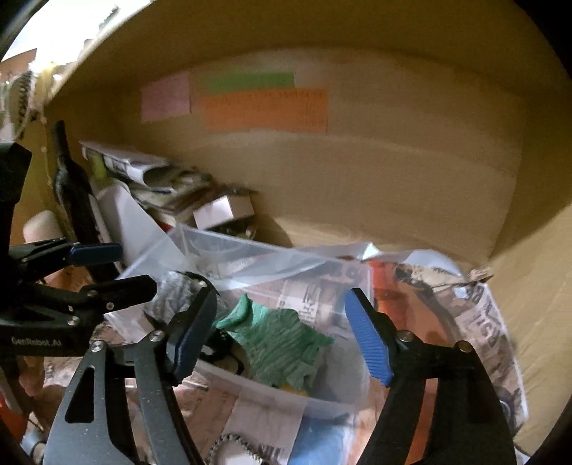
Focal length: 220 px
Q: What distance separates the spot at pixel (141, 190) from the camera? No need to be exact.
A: 0.30 metres.
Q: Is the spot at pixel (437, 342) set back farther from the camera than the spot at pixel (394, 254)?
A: No.
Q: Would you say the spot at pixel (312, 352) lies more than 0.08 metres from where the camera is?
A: Yes.
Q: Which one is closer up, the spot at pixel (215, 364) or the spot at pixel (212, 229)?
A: The spot at pixel (215, 364).
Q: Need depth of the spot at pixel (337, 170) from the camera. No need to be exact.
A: 0.30 metres.
